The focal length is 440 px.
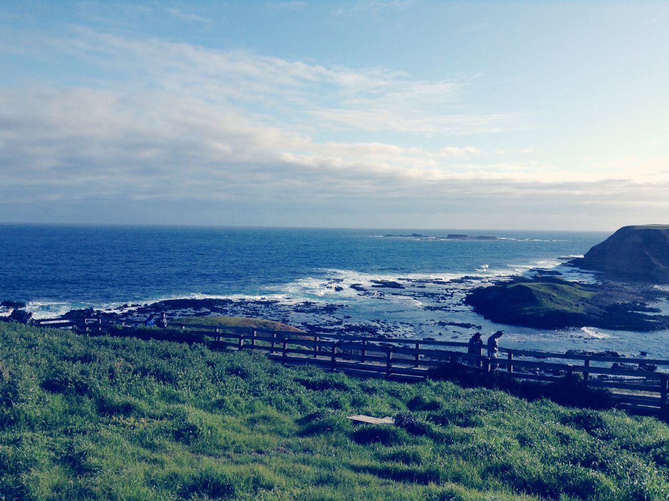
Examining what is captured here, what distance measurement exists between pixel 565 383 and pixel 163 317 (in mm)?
18979

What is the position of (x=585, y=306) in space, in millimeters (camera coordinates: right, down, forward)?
(29047, 6512, 50453)

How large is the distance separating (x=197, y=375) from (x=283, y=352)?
6114 millimetres

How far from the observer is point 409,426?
9959mm

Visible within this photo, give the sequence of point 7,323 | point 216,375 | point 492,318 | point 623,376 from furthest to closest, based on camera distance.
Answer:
1. point 492,318
2. point 623,376
3. point 7,323
4. point 216,375

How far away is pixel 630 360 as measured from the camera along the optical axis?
15661mm

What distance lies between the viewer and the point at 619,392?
642 inches

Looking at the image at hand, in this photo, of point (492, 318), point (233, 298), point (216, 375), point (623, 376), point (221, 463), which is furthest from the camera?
point (233, 298)

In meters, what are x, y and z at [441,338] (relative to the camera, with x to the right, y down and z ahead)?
(9.40, 7.80, 38.25)

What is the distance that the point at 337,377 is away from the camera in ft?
51.3

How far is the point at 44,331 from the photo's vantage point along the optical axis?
18.2 m

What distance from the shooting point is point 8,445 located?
7806mm

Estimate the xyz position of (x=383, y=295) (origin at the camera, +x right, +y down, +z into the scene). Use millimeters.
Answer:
(6903, 6475, 61656)

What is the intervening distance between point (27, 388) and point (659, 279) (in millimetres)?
94517

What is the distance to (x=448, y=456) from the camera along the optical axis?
8163 mm

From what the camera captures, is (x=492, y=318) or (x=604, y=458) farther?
(x=492, y=318)

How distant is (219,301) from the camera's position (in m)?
54.3

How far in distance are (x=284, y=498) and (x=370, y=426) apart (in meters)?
3.77

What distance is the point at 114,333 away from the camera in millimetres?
20989

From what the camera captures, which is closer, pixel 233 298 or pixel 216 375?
pixel 216 375

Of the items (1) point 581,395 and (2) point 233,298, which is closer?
(1) point 581,395

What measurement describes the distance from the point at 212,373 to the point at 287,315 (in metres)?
34.3

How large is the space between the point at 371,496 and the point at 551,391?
421 inches
